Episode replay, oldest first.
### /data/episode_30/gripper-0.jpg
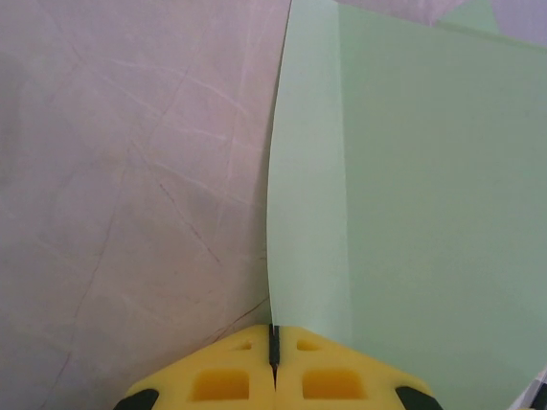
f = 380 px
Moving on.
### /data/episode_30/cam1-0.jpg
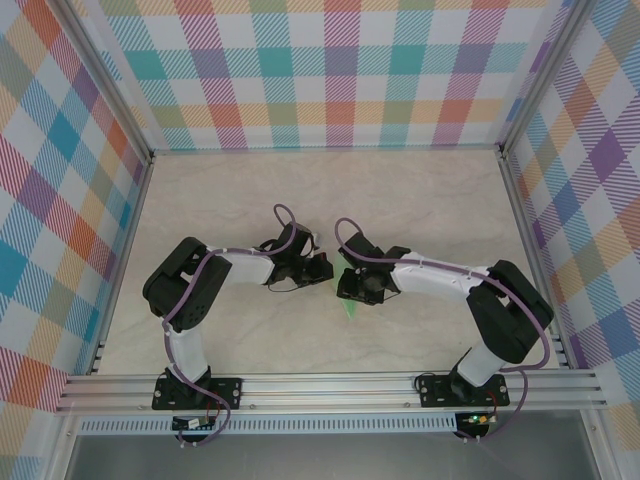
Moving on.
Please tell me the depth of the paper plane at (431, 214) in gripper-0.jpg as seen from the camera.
116 millimetres
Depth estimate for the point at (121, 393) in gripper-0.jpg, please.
71 millimetres
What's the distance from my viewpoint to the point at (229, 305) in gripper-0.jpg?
86 millimetres
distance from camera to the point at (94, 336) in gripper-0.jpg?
66 millimetres
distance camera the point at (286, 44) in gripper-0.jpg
85 millimetres
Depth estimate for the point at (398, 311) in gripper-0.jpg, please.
115 millimetres
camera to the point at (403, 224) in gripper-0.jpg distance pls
114 millimetres
